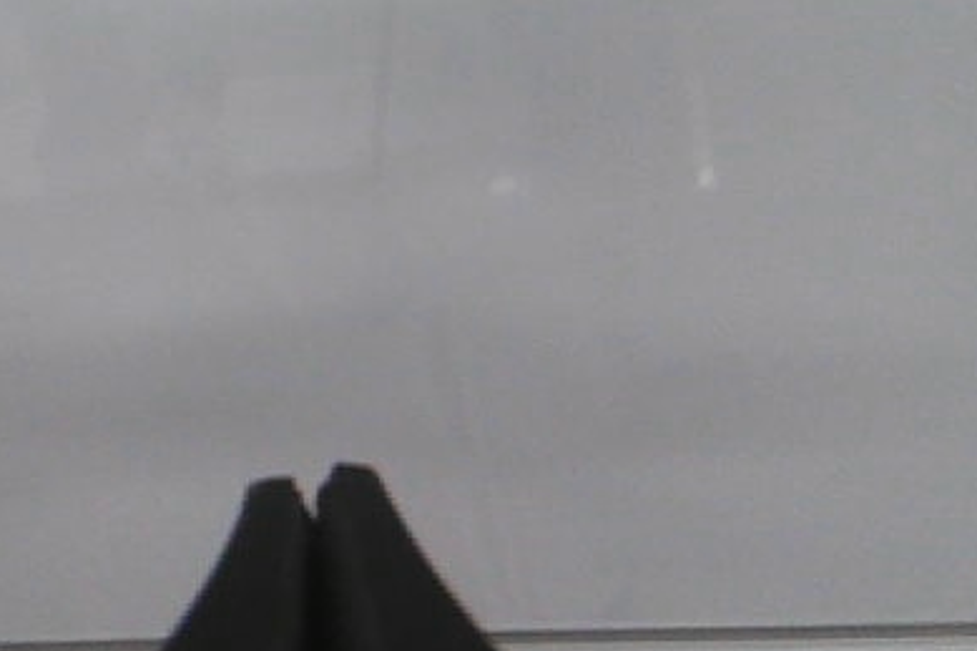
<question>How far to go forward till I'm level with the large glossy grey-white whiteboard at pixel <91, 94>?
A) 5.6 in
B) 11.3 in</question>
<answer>A)</answer>
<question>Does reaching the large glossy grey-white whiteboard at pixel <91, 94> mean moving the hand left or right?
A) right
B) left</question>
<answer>B)</answer>
